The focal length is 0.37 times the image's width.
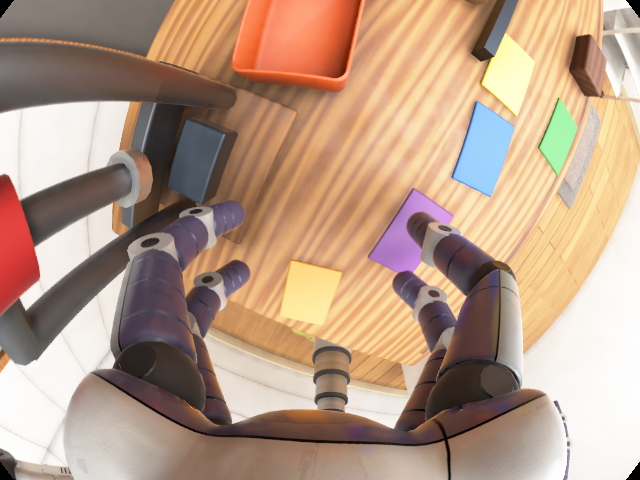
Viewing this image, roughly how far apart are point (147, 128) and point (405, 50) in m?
0.234

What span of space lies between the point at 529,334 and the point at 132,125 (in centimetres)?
269.2

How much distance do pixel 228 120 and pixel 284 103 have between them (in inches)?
2.14

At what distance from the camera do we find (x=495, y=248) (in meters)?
0.242

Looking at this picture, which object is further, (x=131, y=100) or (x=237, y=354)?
(x=237, y=354)

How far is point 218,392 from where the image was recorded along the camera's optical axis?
0.097 metres

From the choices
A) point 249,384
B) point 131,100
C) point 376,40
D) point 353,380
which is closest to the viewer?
point 131,100

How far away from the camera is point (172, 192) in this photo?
219 millimetres

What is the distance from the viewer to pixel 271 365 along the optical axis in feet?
4.722

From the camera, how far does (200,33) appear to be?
15.3cm

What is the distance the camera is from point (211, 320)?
15.5 centimetres

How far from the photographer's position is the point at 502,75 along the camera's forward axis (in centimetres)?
15.1

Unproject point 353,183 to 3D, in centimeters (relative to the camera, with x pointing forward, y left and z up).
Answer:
(22.1, -3.2, 5.5)

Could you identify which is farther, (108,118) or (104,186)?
(108,118)

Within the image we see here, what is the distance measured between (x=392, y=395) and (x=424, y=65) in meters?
2.138

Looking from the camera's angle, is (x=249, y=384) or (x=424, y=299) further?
(x=249, y=384)

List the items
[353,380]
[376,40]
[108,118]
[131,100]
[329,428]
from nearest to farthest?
[329,428]
[131,100]
[376,40]
[108,118]
[353,380]

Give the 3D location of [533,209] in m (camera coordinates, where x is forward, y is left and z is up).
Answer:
(0.215, -0.279, 0.040)

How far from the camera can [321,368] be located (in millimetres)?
833

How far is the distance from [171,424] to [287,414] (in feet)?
0.084

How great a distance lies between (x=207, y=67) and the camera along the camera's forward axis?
0.564 feet

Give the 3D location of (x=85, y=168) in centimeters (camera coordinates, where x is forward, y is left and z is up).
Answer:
(44.4, 73.3, 22.3)

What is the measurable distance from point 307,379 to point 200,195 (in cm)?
164.7
